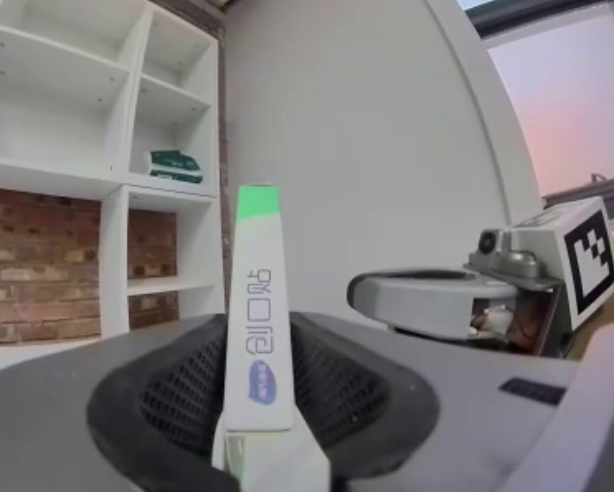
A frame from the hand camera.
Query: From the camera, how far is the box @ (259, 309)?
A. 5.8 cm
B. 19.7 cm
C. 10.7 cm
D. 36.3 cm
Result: C
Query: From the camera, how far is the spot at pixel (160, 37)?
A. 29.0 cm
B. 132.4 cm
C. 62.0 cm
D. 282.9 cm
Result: C
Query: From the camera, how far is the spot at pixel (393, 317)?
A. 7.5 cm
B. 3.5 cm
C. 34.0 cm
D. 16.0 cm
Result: D
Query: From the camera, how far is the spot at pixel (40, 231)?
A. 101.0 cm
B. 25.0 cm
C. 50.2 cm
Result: C
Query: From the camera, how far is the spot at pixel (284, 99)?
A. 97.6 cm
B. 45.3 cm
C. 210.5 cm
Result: A
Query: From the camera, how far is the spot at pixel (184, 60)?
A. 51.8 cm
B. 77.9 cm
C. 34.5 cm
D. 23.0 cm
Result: B
